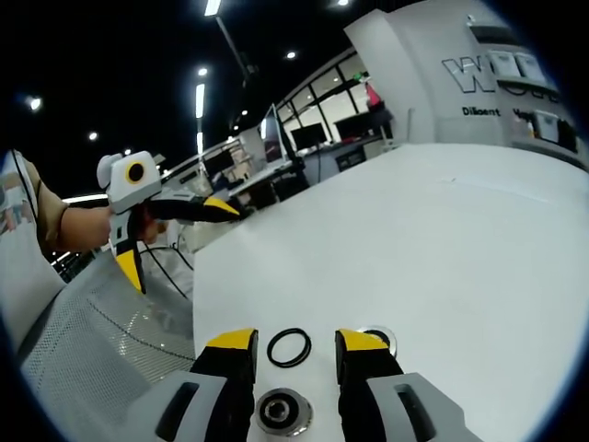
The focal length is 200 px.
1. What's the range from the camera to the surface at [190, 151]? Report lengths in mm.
The camera is 4092 mm from the surface at [190, 151].
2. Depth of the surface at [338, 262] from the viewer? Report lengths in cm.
Its depth is about 26.4 cm.
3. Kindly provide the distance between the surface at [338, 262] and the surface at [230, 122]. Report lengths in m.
~0.915 m
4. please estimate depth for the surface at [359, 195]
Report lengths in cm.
Approximately 45.8 cm.
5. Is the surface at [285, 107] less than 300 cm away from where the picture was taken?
no
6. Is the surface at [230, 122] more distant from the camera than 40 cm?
yes
